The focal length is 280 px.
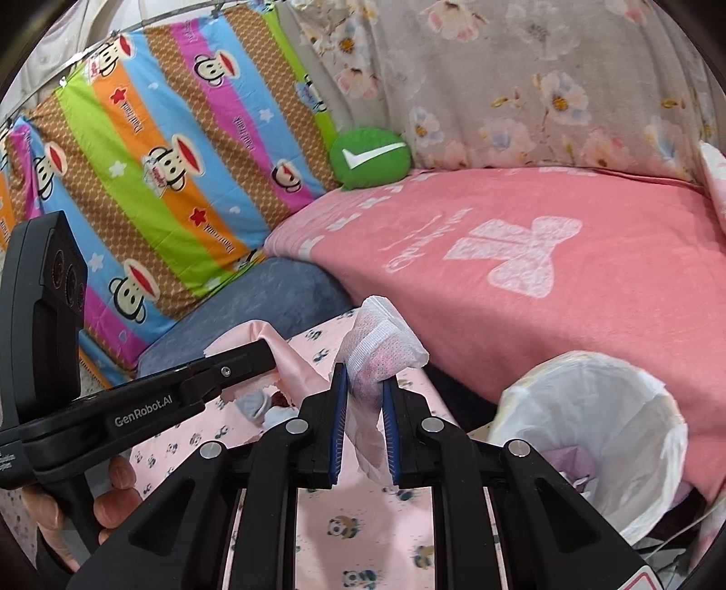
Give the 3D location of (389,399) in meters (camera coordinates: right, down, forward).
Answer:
(0.009, 0.032, 0.093)

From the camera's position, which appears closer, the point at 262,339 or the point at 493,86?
the point at 262,339

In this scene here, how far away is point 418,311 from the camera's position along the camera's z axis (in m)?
0.513

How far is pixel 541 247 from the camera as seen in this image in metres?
0.417

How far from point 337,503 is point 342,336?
0.964ft

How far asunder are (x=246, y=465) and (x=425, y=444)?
0.052 meters

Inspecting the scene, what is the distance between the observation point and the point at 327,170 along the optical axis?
1149 mm

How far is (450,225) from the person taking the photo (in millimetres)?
596

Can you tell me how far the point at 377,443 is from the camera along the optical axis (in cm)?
11.8

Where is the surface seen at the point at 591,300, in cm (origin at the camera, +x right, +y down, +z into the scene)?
(30.9, -0.7, 29.1)

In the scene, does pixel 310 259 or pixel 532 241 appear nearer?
pixel 532 241

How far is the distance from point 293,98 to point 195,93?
42.1 cm

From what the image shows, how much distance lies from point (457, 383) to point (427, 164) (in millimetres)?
922

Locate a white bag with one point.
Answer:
(595, 422)

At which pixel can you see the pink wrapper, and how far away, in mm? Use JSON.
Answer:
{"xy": [282, 354], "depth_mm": 157}

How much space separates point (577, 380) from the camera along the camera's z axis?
277 mm

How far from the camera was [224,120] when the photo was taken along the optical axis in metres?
0.761

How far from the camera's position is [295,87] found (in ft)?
2.944

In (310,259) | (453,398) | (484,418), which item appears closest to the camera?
(484,418)
